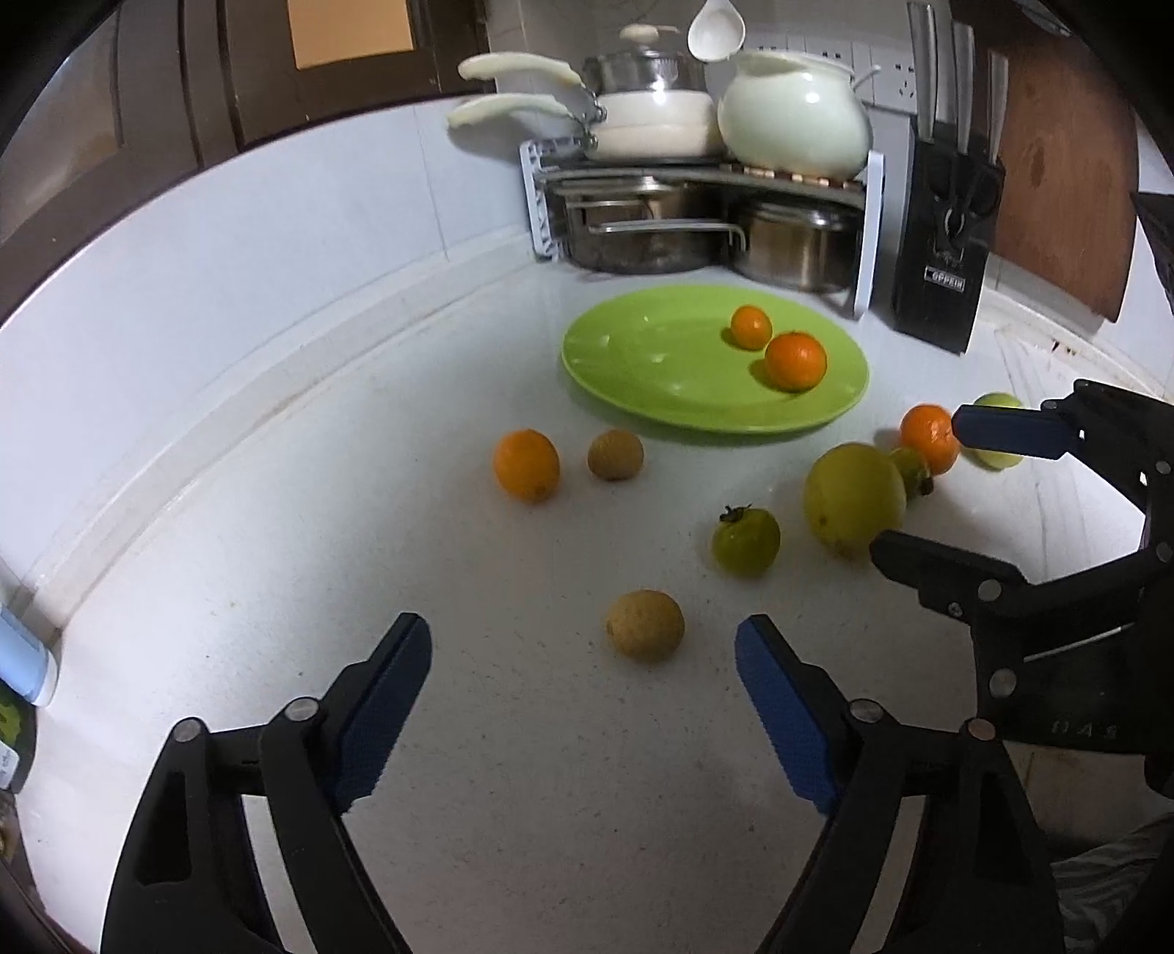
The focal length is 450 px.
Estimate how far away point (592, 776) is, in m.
0.13
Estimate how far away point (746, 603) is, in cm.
17.4
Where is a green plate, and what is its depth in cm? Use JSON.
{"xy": [650, 352], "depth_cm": 31.6}
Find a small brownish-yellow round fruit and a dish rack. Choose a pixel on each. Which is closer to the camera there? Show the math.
Small brownish-yellow round fruit: at (646, 624), depth ≈ 14.9 cm
Dish rack: at (548, 160), depth ≈ 43.5 cm
Compare the depths: 14.9 < 43.5
Closer: small brownish-yellow round fruit
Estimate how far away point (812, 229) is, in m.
0.35
